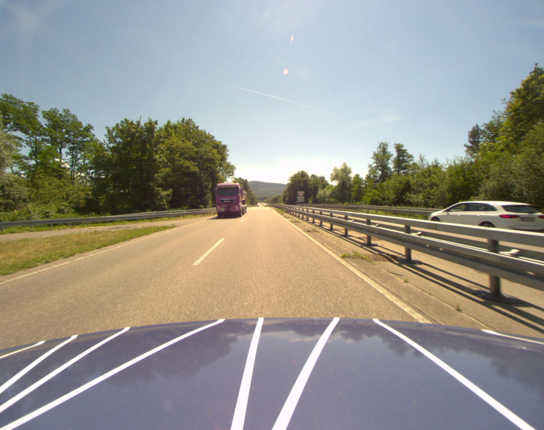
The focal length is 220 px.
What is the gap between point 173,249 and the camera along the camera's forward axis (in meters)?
8.09

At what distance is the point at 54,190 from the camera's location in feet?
95.1

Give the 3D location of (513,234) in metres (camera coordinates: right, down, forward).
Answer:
(8.98, 0.72, 8.86)

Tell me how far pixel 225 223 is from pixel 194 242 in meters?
8.56

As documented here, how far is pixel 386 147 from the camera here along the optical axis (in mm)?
59157

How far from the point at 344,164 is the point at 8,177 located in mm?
80891

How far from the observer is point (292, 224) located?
15.8m

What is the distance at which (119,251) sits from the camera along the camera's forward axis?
306 inches

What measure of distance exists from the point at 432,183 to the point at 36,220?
36206 millimetres

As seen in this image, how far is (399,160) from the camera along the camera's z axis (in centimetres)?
5738

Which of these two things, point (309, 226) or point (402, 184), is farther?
point (402, 184)

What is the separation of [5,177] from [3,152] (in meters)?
3.02

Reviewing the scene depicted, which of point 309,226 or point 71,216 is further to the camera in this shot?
point 71,216

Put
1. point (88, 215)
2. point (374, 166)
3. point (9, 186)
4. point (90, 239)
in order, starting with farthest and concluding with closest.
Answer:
1. point (374, 166)
2. point (9, 186)
3. point (88, 215)
4. point (90, 239)

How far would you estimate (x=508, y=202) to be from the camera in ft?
55.4

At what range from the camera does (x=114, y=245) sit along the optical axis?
28.8 ft

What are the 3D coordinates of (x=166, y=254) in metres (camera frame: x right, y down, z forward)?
(-3.53, 1.31, 7.27)

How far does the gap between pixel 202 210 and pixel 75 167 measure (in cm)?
4202

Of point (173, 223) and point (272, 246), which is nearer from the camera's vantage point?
point (272, 246)

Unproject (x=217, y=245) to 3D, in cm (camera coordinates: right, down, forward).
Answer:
(-216, 117, 866)

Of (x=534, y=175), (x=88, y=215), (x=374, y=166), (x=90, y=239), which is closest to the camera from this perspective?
(x=90, y=239)

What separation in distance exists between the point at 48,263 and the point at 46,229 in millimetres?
12661

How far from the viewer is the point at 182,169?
28449 millimetres
